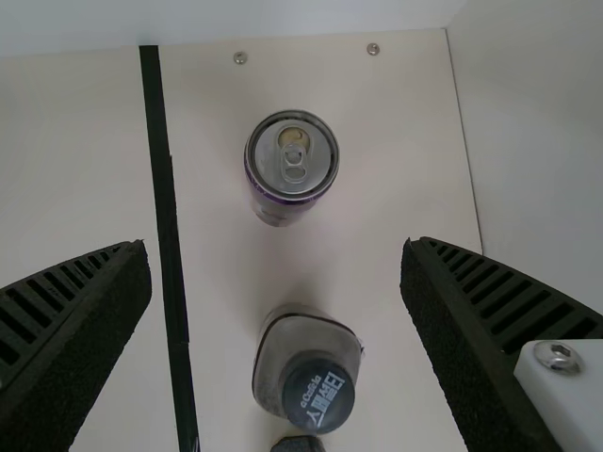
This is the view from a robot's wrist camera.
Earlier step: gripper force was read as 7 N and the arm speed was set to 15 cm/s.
[request] Which is more close to camera, the spot at pixel <155, 166> or the can near <293, 160>?
[reply] The can near <293, 160>.
[request] How far is the spot at pixel <348, 81> from me, looking through this camera?
[reply] 0.38 metres.
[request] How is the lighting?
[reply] Dim but clear enough to see
[request] Compute the depth of the spot at pixel <301, 405> in camera coordinates.
[reply] 0.19 metres.
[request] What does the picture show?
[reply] A top-down view between two dark ridged gripper fingers of an opened drink can and a dark-capped bottle on a pale surface with a black strip.
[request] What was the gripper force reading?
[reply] 7 N
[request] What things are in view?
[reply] A can, a capped bottle, gripper fingers, a black strip, screws
[request] The can near <293, 160> is how far from the spot at pixel <299, 302>?
[reply] 0.18 metres.
